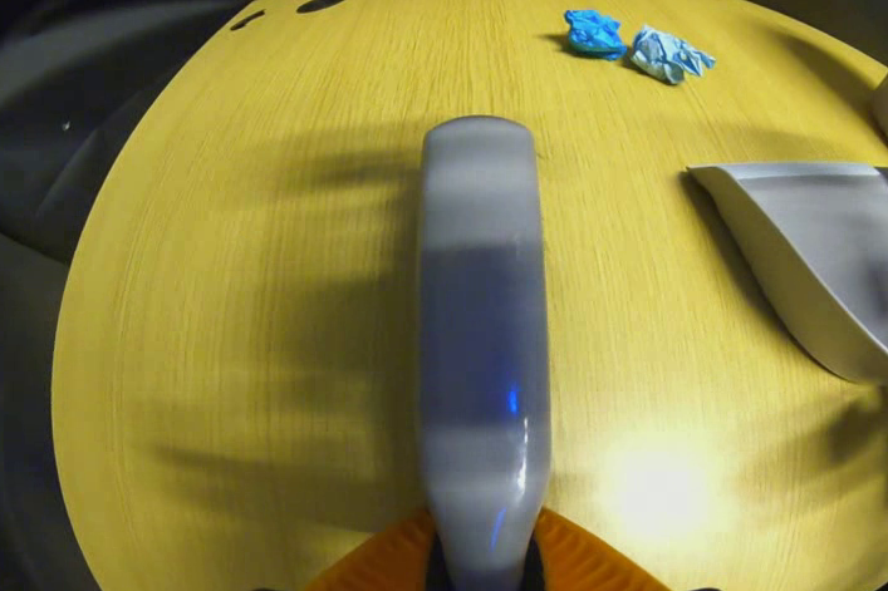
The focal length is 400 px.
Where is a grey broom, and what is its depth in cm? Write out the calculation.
Pixel: (482, 346)
Edge pixels: (420, 444), (549, 444)
Size in the image = 549 - 420 = 129 px
Real size ~ 3.5 cm
Depth = focal length * real size / size in the image = 400 * 3.5 / 129 = 10.9 cm
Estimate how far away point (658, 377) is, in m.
0.156
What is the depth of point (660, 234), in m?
0.172
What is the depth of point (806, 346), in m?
0.149
